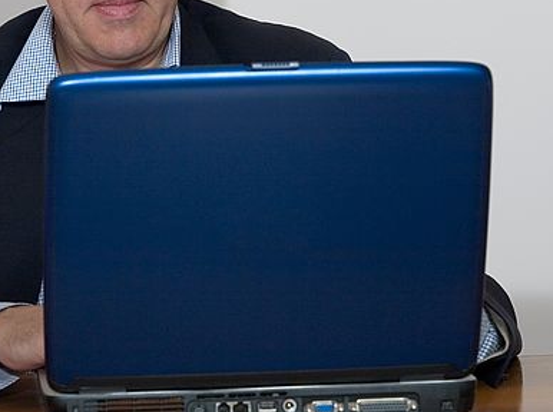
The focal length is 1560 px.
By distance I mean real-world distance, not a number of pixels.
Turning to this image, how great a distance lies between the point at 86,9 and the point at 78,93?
0.99m

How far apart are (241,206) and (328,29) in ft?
5.96

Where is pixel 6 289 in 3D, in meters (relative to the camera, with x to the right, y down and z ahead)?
(-0.41, 0.13, 2.35)

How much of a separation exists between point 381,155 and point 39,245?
0.99 metres

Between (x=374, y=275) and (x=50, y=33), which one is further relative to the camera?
(x=50, y=33)

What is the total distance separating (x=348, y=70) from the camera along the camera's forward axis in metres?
1.43

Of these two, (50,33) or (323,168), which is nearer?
(323,168)

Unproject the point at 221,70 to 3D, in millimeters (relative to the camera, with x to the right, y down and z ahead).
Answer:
(-50, -124, 1422)

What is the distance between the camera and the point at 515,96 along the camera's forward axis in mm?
3285

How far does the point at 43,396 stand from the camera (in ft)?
5.55

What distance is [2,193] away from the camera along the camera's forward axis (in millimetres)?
2330

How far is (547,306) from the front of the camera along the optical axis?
3.38 meters

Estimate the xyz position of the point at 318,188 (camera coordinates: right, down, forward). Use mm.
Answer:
(39, -17, 1453)

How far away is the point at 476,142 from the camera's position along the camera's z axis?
1468mm

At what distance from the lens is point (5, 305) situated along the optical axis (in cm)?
185

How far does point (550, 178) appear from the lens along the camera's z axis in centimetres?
333

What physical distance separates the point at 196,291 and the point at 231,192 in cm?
10

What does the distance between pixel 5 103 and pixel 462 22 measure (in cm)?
119

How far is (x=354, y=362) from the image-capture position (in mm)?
1549

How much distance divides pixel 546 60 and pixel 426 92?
6.20ft

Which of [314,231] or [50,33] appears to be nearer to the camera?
[314,231]
